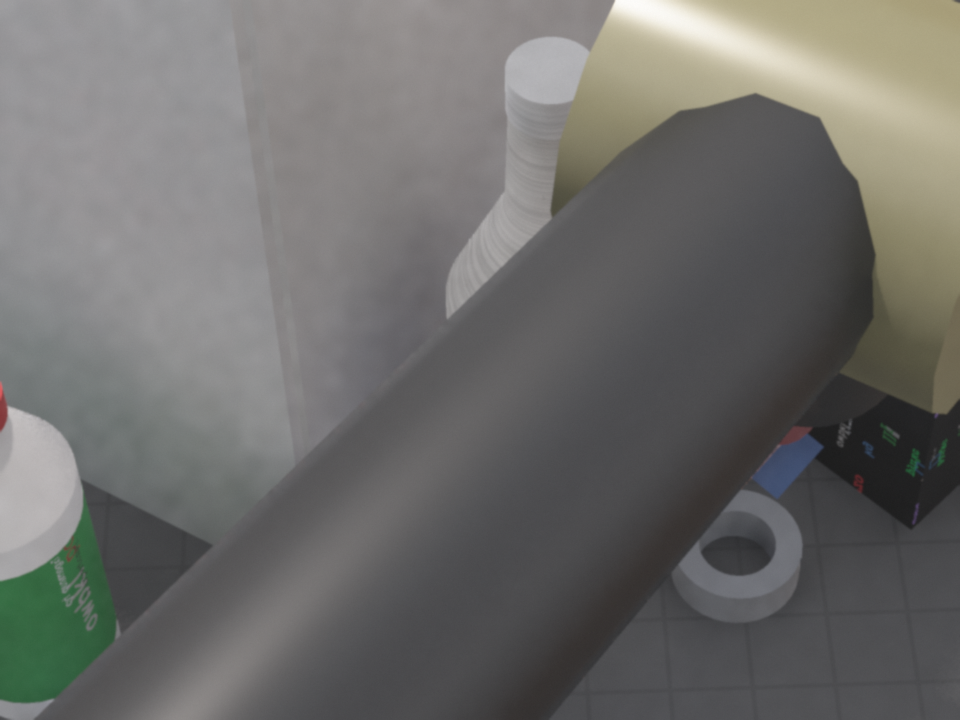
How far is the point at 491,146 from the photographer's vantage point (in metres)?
1.007

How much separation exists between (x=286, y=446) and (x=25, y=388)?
0.145 meters

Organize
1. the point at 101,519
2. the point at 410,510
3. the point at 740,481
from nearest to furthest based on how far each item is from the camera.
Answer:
the point at 410,510 < the point at 740,481 < the point at 101,519

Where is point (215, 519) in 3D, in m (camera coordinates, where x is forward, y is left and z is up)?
(1.041, 0.110, -0.066)

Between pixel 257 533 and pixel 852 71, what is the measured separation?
19.7 cm

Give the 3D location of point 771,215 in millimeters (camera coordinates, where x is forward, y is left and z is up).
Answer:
(577, -67, 33)

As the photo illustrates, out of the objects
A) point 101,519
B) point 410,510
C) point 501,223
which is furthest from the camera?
point 101,519

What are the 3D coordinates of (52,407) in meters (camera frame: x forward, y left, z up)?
(1.045, 0.179, -0.020)

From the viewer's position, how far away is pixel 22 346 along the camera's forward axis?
3.340 feet

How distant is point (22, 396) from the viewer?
1.053 metres

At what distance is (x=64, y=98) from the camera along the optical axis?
86.1 centimetres

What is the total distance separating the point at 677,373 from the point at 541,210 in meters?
0.304

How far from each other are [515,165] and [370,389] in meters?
0.189

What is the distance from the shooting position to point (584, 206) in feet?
1.907

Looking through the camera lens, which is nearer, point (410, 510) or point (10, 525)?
point (410, 510)

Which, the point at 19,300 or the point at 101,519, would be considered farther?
the point at 101,519

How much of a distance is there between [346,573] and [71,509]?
46.1cm

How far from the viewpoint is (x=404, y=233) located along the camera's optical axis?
0.962 meters

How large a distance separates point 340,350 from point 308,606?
475 millimetres

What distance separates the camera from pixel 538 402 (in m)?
0.524

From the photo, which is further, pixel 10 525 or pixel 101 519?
pixel 101 519

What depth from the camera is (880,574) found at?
1.044 meters

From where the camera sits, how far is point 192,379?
96.1 cm
